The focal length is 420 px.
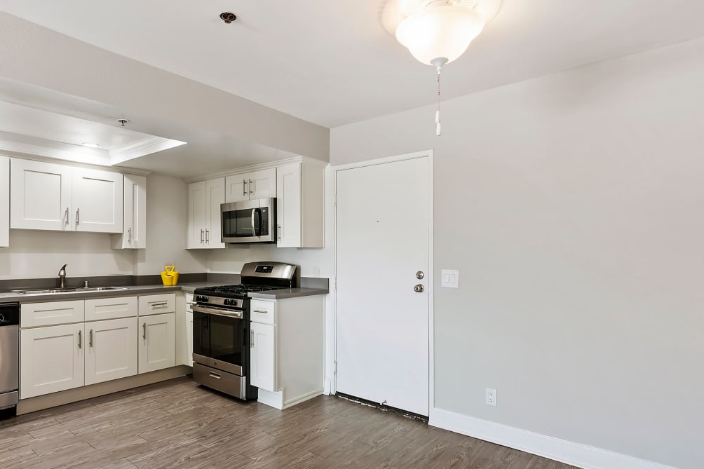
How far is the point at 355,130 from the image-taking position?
384cm

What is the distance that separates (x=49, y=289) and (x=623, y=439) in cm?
464

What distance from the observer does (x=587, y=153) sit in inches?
107

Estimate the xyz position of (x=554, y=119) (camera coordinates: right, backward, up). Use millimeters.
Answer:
(1290, -2831, 735)

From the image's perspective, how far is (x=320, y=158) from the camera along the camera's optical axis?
3894 mm

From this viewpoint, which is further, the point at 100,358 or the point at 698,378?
the point at 100,358

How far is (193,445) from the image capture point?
2.75 metres

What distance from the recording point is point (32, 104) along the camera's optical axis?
7.77ft

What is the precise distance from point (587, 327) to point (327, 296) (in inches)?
82.6

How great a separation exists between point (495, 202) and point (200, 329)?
9.34 feet

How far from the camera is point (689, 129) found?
8.00 ft

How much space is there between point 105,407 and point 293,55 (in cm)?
315

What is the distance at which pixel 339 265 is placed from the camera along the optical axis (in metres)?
3.89

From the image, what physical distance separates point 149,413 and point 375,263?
7.23 ft

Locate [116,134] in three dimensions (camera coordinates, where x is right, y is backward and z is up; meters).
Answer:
(-1.89, -3.32, 0.80)

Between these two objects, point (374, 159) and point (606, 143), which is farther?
point (374, 159)

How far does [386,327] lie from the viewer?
3.56m

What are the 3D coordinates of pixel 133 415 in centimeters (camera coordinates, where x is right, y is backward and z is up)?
(-173, -322, -144)

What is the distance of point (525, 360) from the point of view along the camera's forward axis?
2.87 m

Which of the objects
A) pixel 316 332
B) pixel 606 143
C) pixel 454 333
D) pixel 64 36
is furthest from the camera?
pixel 316 332

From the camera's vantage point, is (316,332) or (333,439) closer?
(333,439)

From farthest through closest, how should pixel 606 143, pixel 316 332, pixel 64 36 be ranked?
1. pixel 316 332
2. pixel 606 143
3. pixel 64 36

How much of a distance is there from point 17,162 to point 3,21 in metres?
1.93
